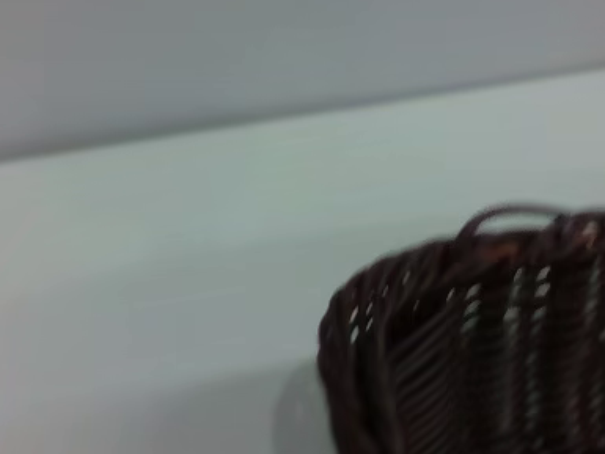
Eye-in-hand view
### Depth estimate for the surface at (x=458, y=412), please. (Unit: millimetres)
363

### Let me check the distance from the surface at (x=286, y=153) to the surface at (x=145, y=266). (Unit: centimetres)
10.4

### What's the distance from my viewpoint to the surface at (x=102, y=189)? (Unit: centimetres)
46.1

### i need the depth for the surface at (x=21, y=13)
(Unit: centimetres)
40.9

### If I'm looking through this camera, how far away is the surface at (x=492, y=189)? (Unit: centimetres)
47.9

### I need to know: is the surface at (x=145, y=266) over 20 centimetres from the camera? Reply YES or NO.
YES

